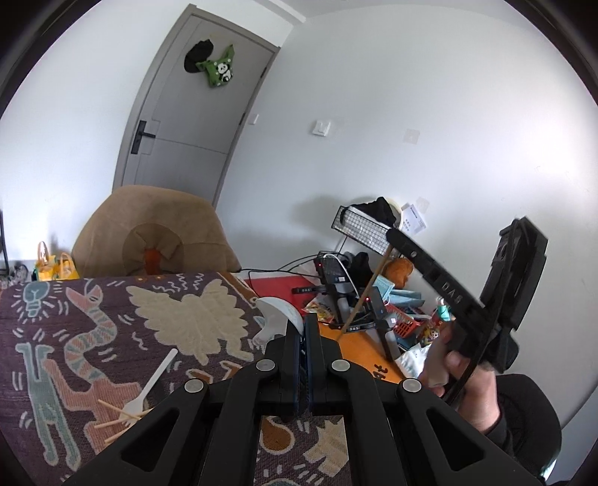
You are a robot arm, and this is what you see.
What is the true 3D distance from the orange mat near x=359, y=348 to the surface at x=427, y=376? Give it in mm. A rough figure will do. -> about 407 millimetres
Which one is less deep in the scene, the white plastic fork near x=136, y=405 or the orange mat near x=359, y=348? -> the white plastic fork
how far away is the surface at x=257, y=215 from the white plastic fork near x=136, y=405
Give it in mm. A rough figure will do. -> about 1277 millimetres
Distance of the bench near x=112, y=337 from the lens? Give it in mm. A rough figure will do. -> about 287 millimetres
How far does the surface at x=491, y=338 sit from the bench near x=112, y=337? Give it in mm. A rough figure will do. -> about 510 millimetres
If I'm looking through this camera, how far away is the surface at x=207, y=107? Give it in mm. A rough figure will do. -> about 1271 millimetres
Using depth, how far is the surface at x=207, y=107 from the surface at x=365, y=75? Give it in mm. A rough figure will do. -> about 1083 millimetres
